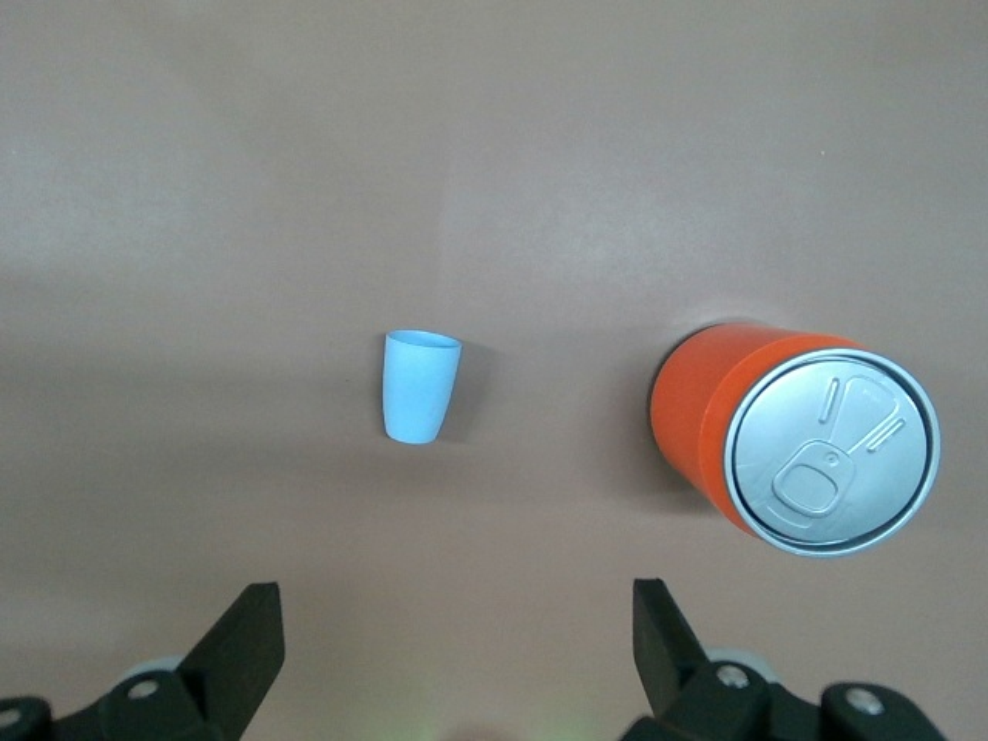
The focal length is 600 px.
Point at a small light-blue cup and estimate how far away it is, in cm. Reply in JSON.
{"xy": [420, 358], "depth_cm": 58.1}
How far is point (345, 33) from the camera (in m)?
0.604
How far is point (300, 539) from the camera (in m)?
0.680
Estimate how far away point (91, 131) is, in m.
0.622
